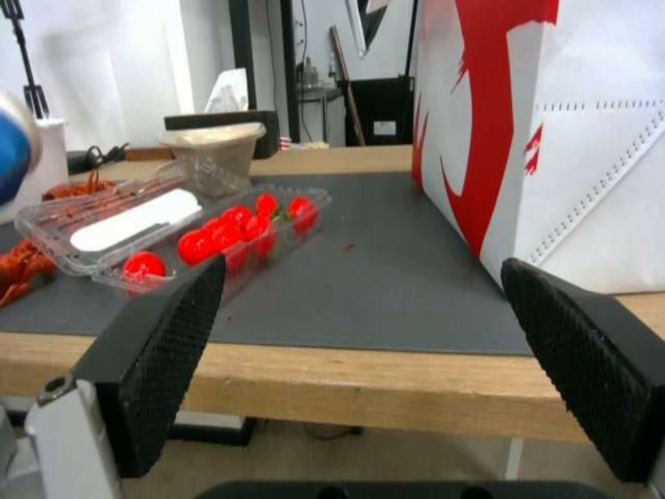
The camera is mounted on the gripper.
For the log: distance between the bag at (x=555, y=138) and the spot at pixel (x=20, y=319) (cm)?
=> 39.6 centimetres
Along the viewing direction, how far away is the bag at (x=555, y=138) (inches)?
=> 8.0 inches
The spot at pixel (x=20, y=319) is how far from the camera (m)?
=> 0.259 metres
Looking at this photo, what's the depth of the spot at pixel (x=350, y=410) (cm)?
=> 18.6 centimetres
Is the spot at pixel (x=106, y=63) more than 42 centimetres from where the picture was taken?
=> yes
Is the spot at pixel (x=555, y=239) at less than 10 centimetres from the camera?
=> no
